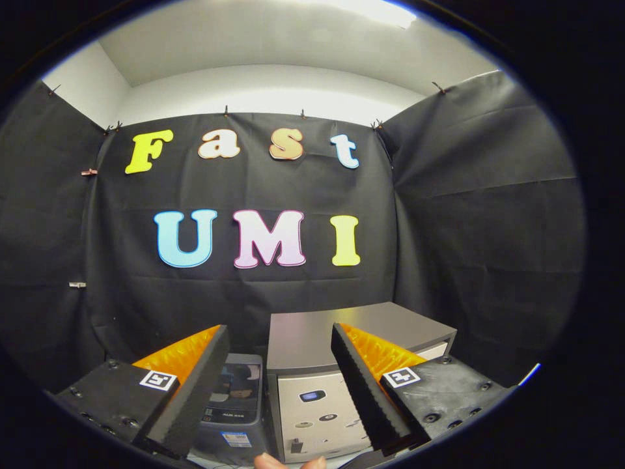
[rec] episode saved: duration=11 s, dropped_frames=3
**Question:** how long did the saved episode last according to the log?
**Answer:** it lasted 11 s.

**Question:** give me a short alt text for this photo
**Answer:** gripper jaws facing a curtained booth with colourful lettering

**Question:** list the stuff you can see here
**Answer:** gripper jaws, marker tags, grey cabinet, dark appliance, black curtains, colourful letters, fingertips

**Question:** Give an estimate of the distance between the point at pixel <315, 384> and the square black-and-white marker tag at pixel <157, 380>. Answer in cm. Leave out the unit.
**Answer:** 34.6

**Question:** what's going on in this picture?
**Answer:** a fisheye view past two gripper jaws shows a grey box-shaped cabinet and a dark appliance in front of black curtains with colourful letters on them.

